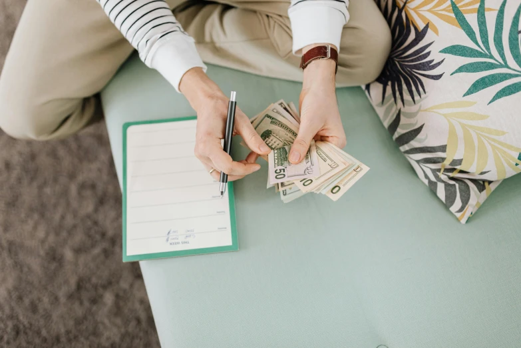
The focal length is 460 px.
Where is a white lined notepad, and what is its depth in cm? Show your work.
Location: (171, 195)
Edges: (146, 121), (192, 253)
Apparent span = √((192 - 146)² + (253 - 121)²) = 140 px
Physical span ≈ 23.0 cm
Depth = focal length · physical span / apparent span = 460 · 23.0 / 140 = 75.6 cm
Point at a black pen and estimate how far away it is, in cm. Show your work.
Location: (228, 139)
Edges: (221, 197), (232, 91)
Apparent span = √((232 - 221)² + (197 - 91)²) = 107 px
Physical span ≈ 15.6 cm
Depth = focal length · physical span / apparent span = 460 · 15.6 / 107 = 67.1 cm
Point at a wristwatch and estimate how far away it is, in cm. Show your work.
Location: (320, 55)
Edges: (301, 59), (337, 53)
Apparent span = √((337 - 301)² + (59 - 53)²) = 36 px
Physical span ≈ 5.8 cm
Depth = focal length · physical span / apparent span = 460 · 5.8 / 36 = 74.1 cm
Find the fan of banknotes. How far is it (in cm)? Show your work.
Location: (315, 163)
Edges: (253, 117), (345, 192)
Apparent span = √((345 - 253)² + (192 - 117)²) = 119 px
Physical span ≈ 17.9 cm
Depth = focal length · physical span / apparent span = 460 · 17.9 / 119 = 69.2 cm
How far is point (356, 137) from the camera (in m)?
0.828
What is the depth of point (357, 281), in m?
0.721
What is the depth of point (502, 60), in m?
0.662
